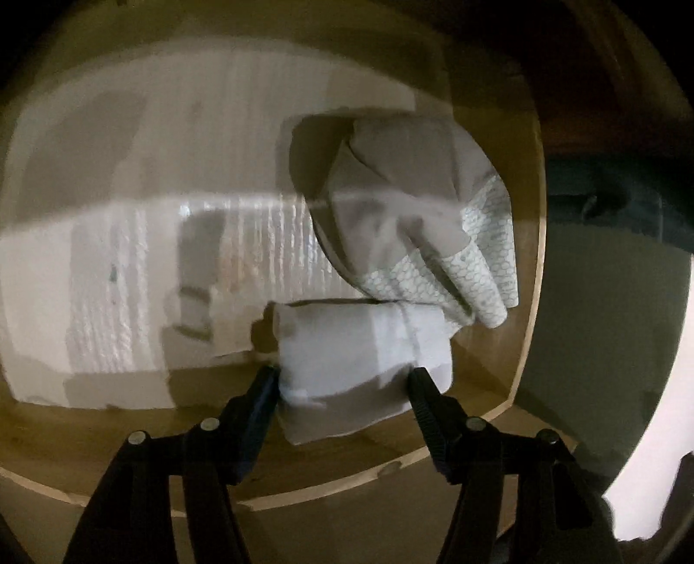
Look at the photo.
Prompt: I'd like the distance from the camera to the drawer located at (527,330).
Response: 13.0 cm

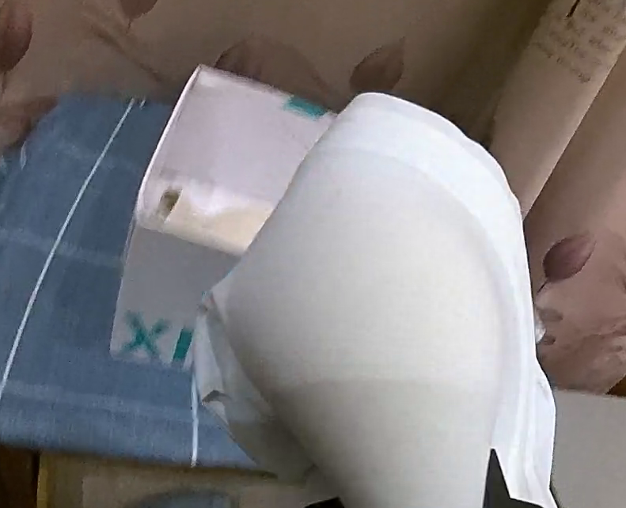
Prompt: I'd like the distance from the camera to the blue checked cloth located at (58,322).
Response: 29.6 cm

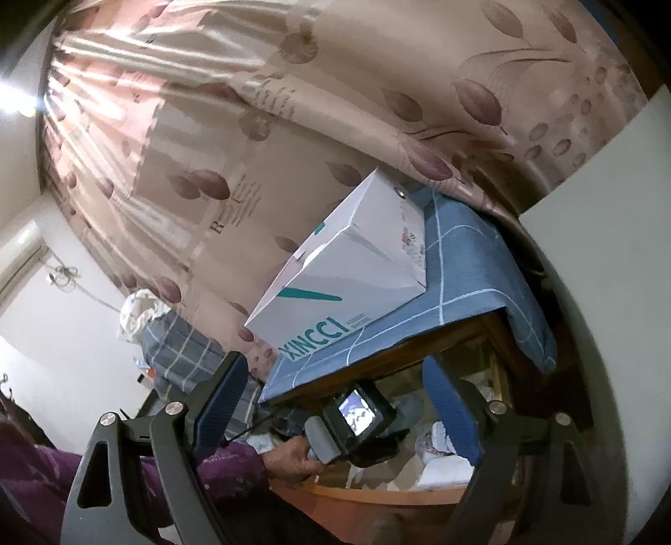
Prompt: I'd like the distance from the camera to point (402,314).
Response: 27.5 cm

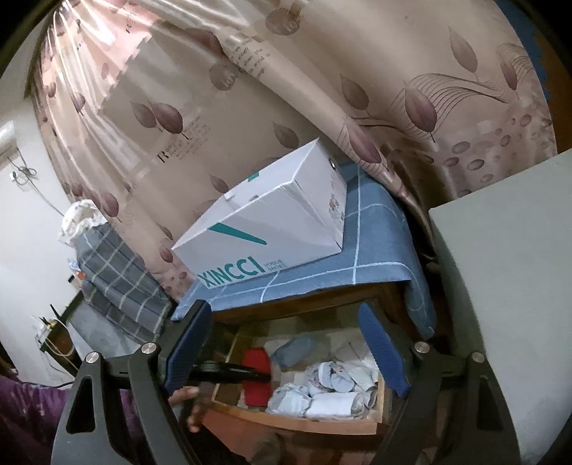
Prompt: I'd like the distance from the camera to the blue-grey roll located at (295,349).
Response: 41.7 cm

